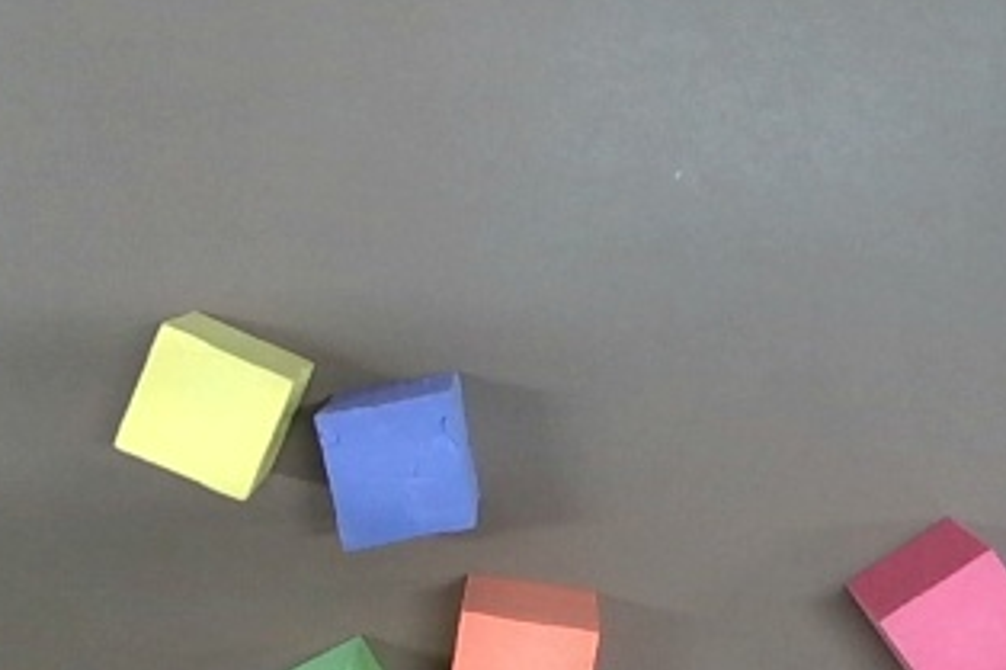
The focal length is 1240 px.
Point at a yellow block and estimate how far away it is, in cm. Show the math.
Position in the image: (219, 392)
Edges: (183, 477), (242, 335)
Size in pixels = √((242 - 183)² + (477 - 335)²) = 154 px
Physical size ≈ 6.7 cm
Distance from the camera = focal length × physical size / size in pixels = 1240 × 6.7 / 154 = 53.9 cm
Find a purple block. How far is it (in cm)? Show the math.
Position in the image: (398, 450)
Edges: (328, 475), (469, 449)
Size in pixels = √((469 - 328)² + (475 - 449)²) = 143 px
Physical size ≈ 6.2 cm
Distance from the camera = focal length × physical size / size in pixels = 1240 × 6.2 / 143 = 53.8 cm
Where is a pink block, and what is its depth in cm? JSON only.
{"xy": [946, 604], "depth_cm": 53.9}
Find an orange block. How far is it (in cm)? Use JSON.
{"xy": [527, 652], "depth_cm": 54.4}
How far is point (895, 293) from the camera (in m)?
0.583
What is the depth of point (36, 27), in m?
0.579
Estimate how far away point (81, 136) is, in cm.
58.3
